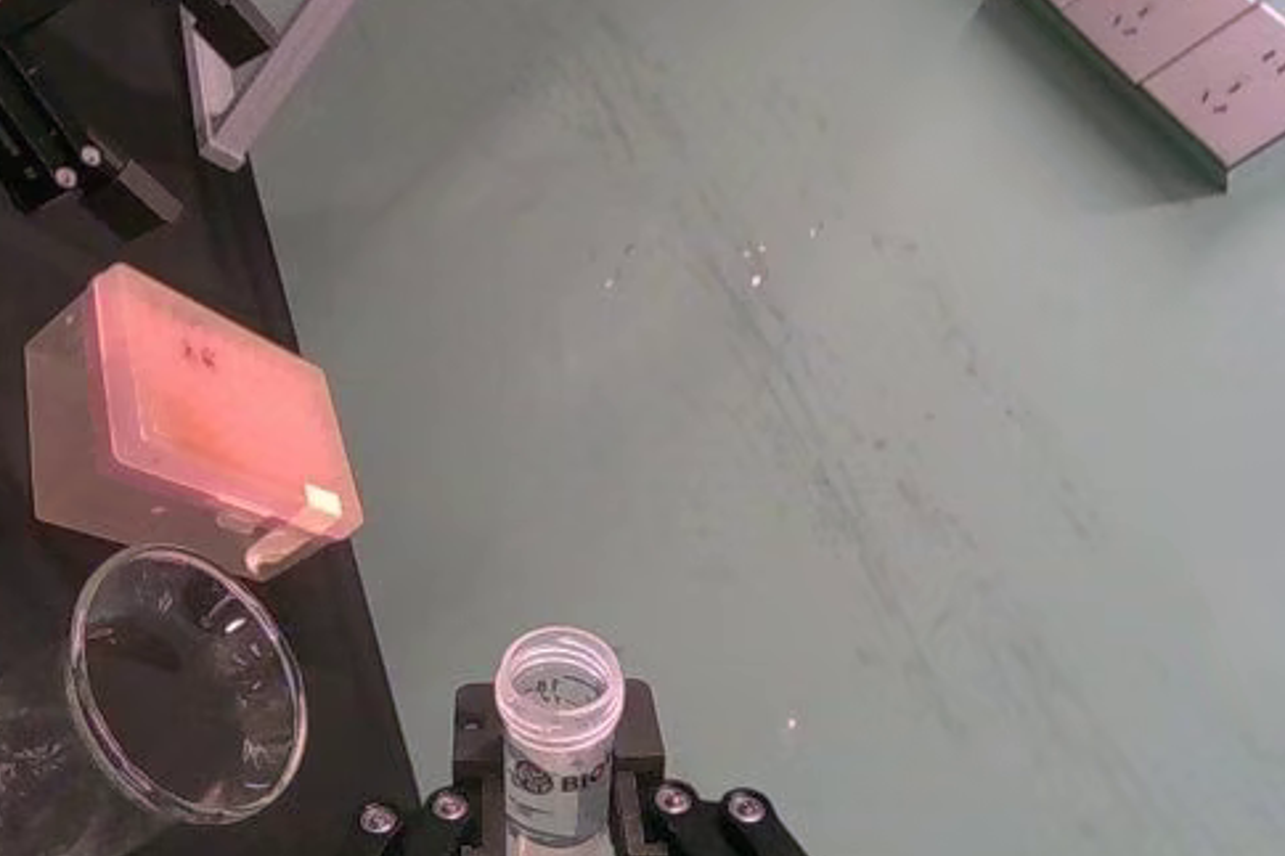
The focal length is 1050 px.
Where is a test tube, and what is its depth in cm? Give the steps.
Pixel: (560, 677)
Endpoints: (507, 775), (610, 775)
Size in the image = 610 - 507 = 103 px
Physical size: about 1.4 cm
Depth = focal length * physical size / size in the image = 1050 * 1.4 / 103 = 14.3 cm
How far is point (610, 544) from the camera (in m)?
0.818
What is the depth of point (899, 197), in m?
0.782
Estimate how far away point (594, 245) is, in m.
0.911
